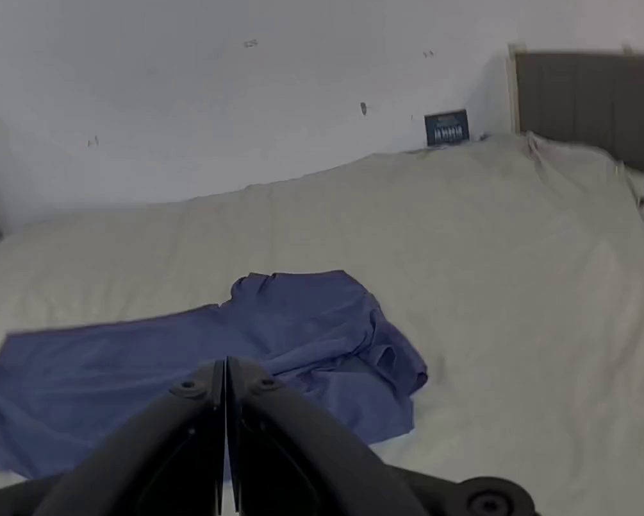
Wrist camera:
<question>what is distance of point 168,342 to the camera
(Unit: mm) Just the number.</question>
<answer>486</answer>
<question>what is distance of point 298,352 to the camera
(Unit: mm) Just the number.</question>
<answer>409</answer>
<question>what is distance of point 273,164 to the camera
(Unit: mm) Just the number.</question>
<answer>1227</answer>
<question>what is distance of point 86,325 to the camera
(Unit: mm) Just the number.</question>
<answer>519</answer>
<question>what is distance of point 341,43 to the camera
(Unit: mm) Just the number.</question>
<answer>1079</answer>
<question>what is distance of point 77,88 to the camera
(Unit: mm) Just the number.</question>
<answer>986</answer>
